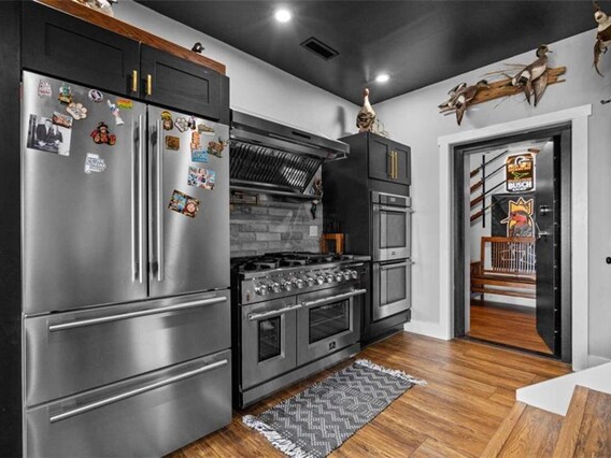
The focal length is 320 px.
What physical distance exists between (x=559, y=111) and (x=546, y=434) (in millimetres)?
2583

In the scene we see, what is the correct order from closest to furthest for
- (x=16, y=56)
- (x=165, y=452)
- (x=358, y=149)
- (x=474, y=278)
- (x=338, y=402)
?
(x=16, y=56) < (x=165, y=452) < (x=338, y=402) < (x=358, y=149) < (x=474, y=278)

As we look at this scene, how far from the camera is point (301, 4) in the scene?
7.75 feet

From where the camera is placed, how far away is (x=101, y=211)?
1.49 meters

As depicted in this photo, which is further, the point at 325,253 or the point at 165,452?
the point at 325,253

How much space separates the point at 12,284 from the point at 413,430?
2195 mm

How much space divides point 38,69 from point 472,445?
281 cm

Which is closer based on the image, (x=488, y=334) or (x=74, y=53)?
(x=74, y=53)

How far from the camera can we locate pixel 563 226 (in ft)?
9.79

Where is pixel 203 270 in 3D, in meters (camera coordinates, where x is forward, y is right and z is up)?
(1.85, -0.58, -0.24)

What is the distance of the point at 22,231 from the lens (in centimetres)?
130

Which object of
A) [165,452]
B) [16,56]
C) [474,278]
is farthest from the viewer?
[474,278]

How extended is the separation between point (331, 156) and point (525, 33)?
6.26 feet

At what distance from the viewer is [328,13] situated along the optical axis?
2460 mm

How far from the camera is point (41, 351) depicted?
133cm

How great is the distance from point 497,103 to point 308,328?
2886mm

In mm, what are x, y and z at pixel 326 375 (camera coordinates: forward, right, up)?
(2699, 172, -1219)

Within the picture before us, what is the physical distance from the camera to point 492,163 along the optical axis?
19.0 feet

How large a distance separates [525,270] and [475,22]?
14.0 feet

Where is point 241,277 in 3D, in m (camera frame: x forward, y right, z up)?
(2.09, -0.41, -0.32)

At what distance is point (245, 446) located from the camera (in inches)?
71.1

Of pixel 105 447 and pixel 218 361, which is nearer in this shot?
pixel 105 447

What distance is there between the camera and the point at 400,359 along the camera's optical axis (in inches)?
120
